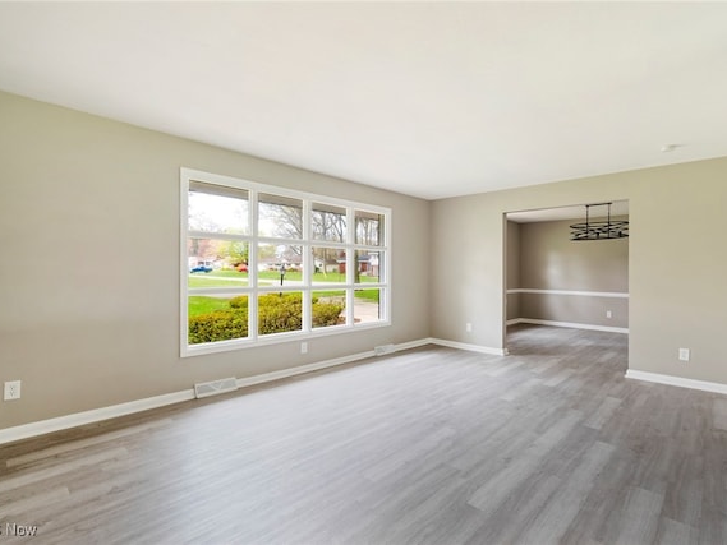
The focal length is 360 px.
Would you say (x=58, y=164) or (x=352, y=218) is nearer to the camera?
(x=58, y=164)

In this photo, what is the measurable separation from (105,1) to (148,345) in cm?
272

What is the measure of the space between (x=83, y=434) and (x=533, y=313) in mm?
8900

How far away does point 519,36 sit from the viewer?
196cm

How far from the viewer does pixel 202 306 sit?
3929mm

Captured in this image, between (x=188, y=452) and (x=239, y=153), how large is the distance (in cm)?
302

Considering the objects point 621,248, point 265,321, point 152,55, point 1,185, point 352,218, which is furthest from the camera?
point 621,248

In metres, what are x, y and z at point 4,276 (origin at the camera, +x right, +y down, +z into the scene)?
(-2.69, 0.03, 2.78)

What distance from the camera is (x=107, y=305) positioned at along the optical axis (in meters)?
3.22

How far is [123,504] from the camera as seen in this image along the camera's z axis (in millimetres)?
2038

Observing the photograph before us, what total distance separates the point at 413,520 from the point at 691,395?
3814 millimetres

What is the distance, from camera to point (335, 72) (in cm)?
236

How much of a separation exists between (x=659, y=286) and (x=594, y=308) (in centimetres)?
402

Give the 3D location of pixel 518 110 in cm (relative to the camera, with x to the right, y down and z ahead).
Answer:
(126, -131, 286)

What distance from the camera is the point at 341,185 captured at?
5161mm

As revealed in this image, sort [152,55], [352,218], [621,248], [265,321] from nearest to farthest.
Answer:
[152,55], [265,321], [352,218], [621,248]

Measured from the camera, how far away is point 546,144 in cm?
362

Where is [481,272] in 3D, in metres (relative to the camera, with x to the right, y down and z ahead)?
(1.95, 0.00, 5.86)

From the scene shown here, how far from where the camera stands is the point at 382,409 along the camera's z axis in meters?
3.41

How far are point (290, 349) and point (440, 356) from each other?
7.59 feet

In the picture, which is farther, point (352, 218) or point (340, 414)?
point (352, 218)

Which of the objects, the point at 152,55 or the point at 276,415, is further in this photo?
the point at 276,415

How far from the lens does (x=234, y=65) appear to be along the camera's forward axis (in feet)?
7.65
